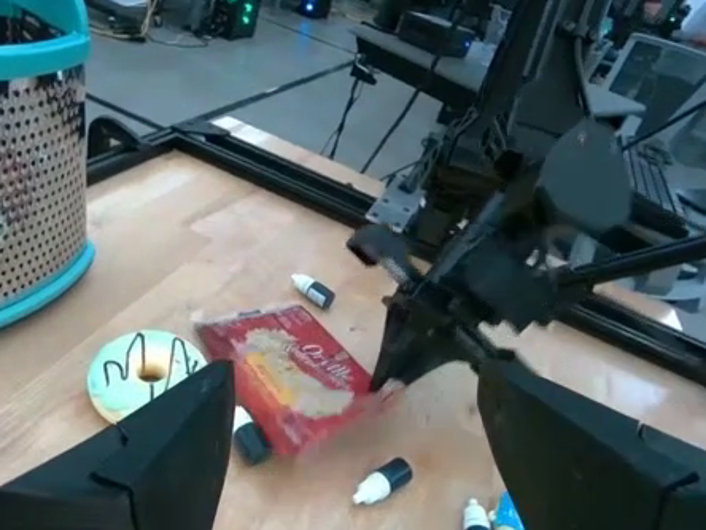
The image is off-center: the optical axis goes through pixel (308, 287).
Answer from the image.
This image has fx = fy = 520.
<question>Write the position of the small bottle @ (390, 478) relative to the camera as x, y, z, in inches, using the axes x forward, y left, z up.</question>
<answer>(14.1, -2.3, -5.2)</answer>
